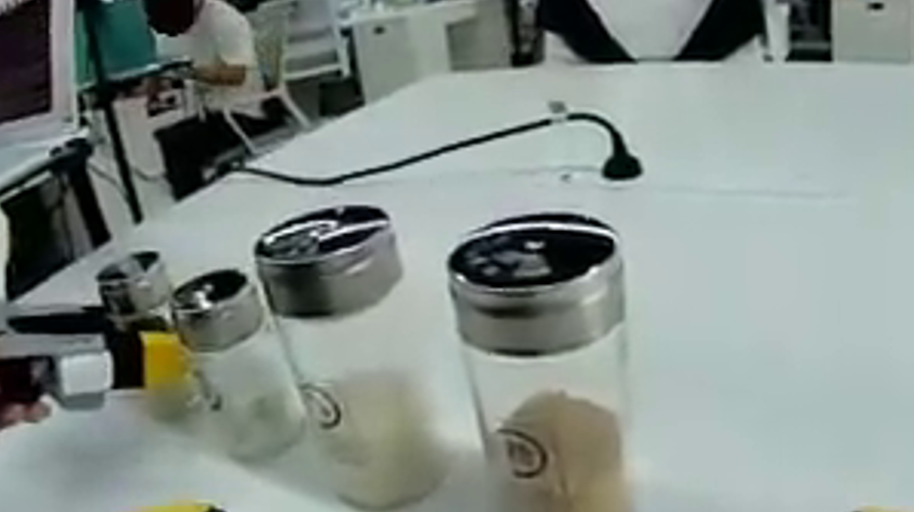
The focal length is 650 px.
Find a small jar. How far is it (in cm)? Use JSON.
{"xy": [535, 277], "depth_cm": 18.0}
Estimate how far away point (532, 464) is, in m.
0.202
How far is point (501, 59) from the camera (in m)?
4.281
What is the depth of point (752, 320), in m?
0.352
